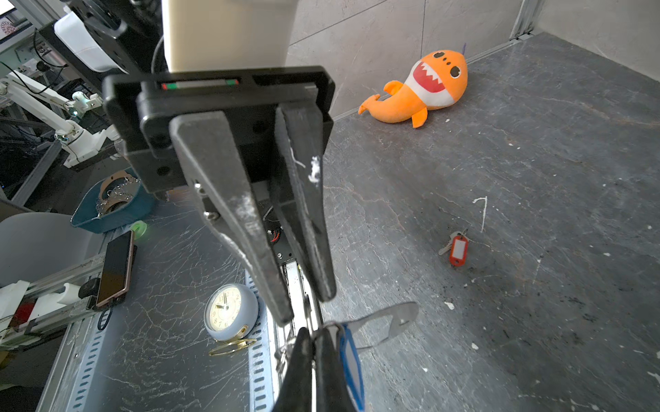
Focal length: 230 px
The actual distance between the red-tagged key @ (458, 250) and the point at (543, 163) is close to 22.1 cm.
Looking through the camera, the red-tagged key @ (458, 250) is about 37.2 cm away.
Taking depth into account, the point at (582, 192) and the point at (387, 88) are 39.7 cm apart.
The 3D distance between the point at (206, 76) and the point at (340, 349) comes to 12.2 cm.
